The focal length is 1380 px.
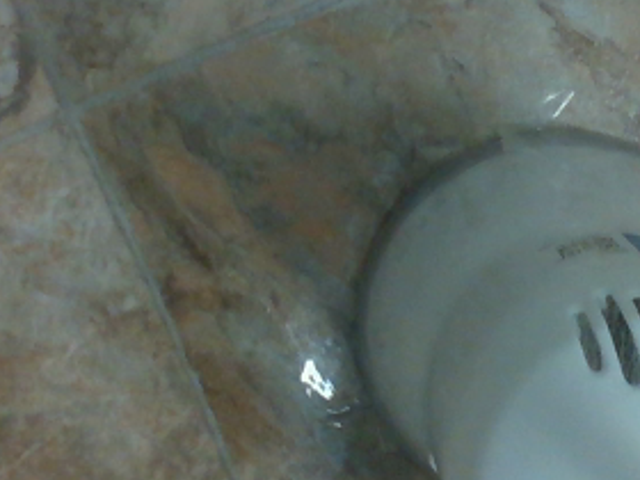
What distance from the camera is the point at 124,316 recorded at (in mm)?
375

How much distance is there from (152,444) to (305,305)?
56 millimetres

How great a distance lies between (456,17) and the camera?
35.5cm

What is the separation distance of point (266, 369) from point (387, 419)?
0.04 metres

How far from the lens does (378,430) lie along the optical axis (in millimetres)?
386

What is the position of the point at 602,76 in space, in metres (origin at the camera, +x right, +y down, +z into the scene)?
(0.074, -0.043, 0.360)

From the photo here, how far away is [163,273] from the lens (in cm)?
37.3

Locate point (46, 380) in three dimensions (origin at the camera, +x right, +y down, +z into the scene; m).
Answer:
(-0.072, 0.037, 0.379)

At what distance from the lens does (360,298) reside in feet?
1.21

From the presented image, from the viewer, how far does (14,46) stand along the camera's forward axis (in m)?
0.36

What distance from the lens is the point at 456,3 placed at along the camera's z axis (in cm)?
35.4

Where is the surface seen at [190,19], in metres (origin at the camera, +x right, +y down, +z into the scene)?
(-0.033, -0.057, 0.356)

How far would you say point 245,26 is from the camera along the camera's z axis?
1.168ft

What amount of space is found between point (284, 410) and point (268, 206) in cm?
5.7

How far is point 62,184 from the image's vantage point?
367 millimetres

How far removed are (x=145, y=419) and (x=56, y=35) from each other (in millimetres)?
105

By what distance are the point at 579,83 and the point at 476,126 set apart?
0.03 metres

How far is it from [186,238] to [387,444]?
80mm
